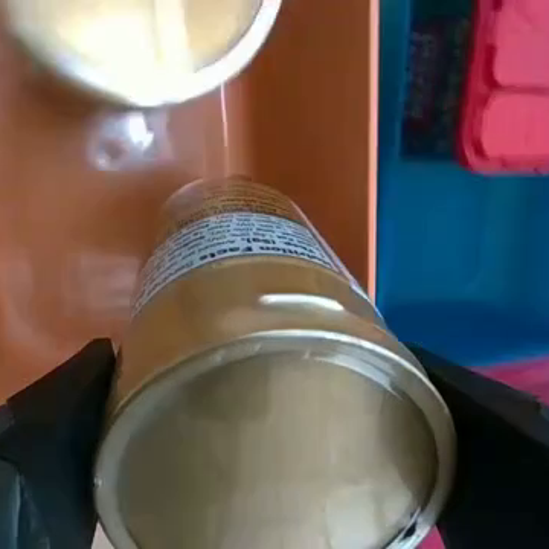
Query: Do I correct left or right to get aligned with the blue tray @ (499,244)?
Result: right
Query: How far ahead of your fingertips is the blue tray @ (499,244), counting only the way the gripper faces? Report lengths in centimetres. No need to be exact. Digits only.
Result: 17
